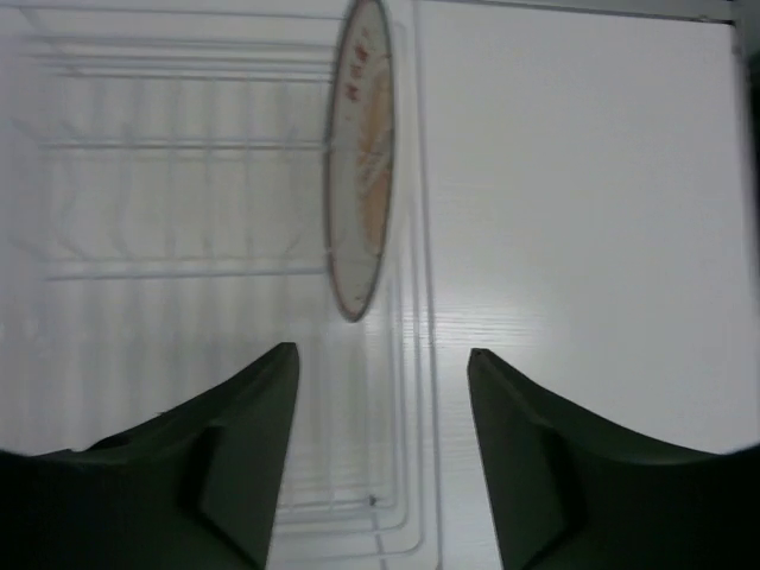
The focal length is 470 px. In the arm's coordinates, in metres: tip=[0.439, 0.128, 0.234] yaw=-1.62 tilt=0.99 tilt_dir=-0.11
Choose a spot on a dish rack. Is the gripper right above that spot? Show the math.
Dish rack: pixel (162, 125)
Going straight down, the gripper lands at: (353, 354)
Offset right in the picture ≈ -0.165 m
Offset up in the picture ≈ 0.194 m
Picture right, in the arm's axes = (cos(yaw), sin(yaw)) = (cos(-1.62), sin(-1.62)) = (-0.049, -0.999)
Picture up, in the arm's axes = (-sin(yaw), cos(yaw)) = (0.999, -0.049)
Move = offset right · picture right + offset up · picture up = -0.165 · (-0.049, -0.999) + 0.194 · (0.999, -0.049) = (0.202, 0.155) m
Target = tip + move = (0.439, 0.128) + (0.202, 0.155) = (0.641, 0.283) m
Distance to move = √(0.202² + 0.155²) = 0.255 m
Lined up (within 0.02 m)? 0.255 ≥ 0.02, so no
